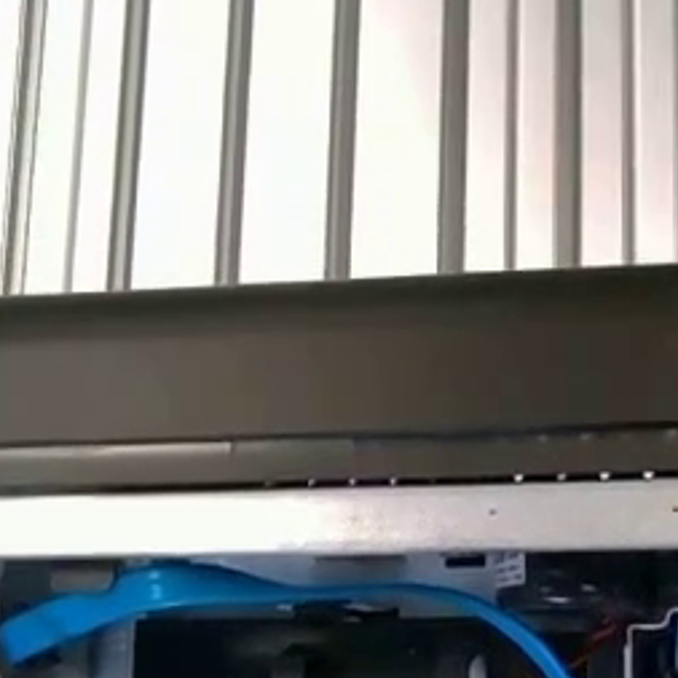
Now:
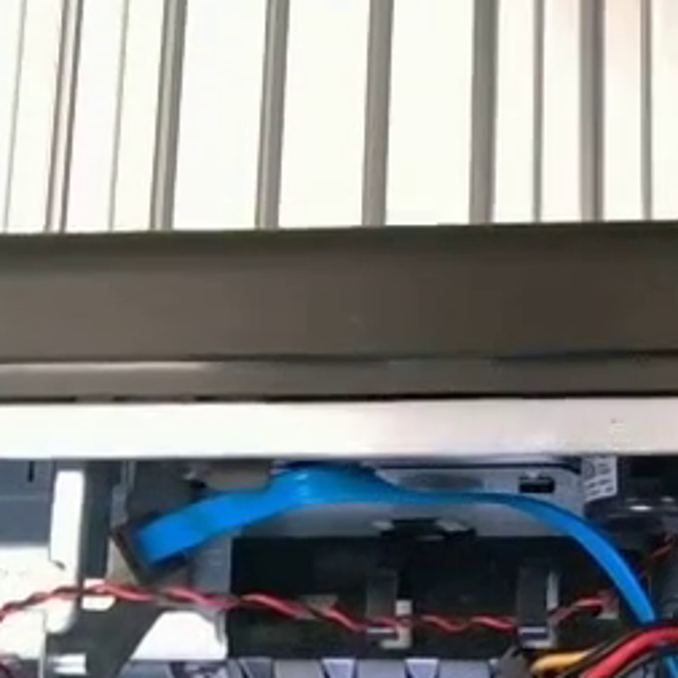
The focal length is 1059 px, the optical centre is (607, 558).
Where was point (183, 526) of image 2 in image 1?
[38, 626]
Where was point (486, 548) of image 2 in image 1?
[407, 631]
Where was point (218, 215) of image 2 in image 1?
[179, 253]
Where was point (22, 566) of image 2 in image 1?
out of view
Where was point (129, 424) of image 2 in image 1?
out of view
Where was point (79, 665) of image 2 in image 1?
out of view
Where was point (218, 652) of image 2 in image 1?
out of view
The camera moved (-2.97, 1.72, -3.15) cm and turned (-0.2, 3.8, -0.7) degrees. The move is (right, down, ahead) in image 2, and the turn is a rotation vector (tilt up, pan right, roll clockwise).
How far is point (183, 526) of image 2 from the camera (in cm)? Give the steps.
Match in image 1: (38, 626)
Lens distortion: small
Corrected for the turn = (38, 626) rotated by (0.2, -3.8, 0.7) degrees = (-57, 617)
Shift in x = -57 − 183 = -240 px
Pixels from centre = -57 − 607 = -664 px
Depth = (focal length × move right − pixels from centre × move ahead) ÷ shift = (1059 × (-2.97) − (-664) × (-3.15)) ÷ (-240) = (-3145.23 − 2091.6) ÷ (-240) = -5236.83 ÷ (-240) = 21.8 cm
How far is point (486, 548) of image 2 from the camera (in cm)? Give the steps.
Match in image 1: (407, 631)
Lens distortion: small
Corrected for the turn = (407, 631) rotated by (0.2, -3.8, 0.7) degrees = (332, 625)
Shift in x = 332 − 486 = -154 px
Pixels from centre = 332 − 607 = -275 px
Depth = (focal length × move right − pixels from centre × move ahead) ÷ shift = (1059 × (-2.97) − (-275) × (-3.15)) ÷ (-154) = (-3145.23 − 866.25) ÷ (-154) = -4011.48 ÷ (-154) = 26.0 cm
